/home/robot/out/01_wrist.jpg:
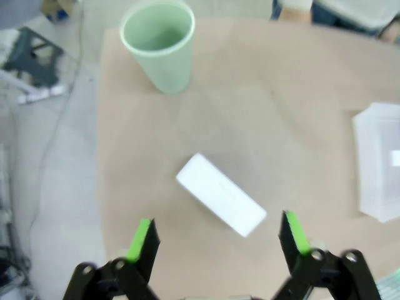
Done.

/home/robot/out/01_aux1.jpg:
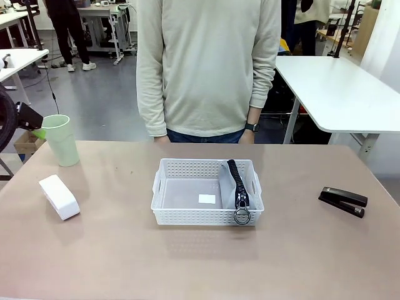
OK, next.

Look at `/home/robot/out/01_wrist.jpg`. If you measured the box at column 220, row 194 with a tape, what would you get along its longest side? It's about 0.134 metres long.
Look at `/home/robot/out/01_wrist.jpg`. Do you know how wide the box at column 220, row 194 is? That'd be about 0.050 metres.
